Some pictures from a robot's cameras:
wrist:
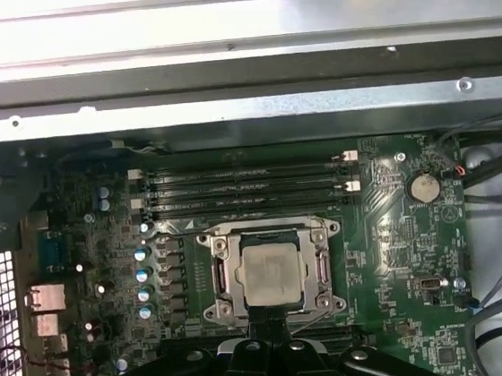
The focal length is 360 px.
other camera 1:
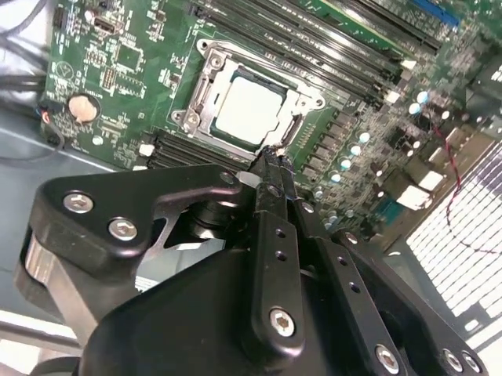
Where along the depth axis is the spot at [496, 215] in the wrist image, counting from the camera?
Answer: 27.2 centimeters.
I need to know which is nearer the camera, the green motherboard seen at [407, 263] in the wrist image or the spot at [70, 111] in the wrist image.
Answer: The spot at [70, 111] in the wrist image.
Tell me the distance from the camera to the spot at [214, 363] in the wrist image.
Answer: 11.1 centimeters.
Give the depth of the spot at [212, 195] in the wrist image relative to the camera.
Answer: 25.5 centimeters.
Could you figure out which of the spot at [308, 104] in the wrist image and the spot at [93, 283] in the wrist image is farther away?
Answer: The spot at [93, 283] in the wrist image.
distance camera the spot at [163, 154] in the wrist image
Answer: 25.5 centimeters.
